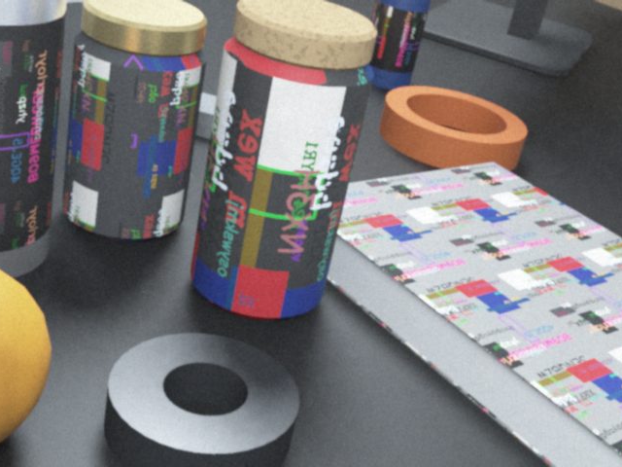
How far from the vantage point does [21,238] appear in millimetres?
419

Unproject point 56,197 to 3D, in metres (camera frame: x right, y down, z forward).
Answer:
(-0.135, -0.019, 0.500)

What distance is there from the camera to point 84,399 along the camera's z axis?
36.1 centimetres

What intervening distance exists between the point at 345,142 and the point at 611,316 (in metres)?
0.159

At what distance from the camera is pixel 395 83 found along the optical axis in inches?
30.47

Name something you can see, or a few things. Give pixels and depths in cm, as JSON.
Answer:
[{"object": "monitor", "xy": [506, 40], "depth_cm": 96.7}, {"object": "jar", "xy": [281, 155], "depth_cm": 38.7}]

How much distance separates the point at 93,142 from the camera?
1.452 ft

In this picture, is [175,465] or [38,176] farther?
[38,176]

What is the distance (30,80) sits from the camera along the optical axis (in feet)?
1.262

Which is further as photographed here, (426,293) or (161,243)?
(161,243)

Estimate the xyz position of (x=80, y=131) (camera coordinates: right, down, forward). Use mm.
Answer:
(-109, -48, 446)

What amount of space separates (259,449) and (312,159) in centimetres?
12.5

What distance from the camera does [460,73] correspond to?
33.84 inches

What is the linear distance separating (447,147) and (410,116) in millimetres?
37

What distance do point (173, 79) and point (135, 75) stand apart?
18 mm

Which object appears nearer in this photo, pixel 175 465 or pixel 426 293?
pixel 175 465

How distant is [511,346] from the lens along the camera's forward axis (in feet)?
1.315

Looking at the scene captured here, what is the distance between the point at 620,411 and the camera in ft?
1.224
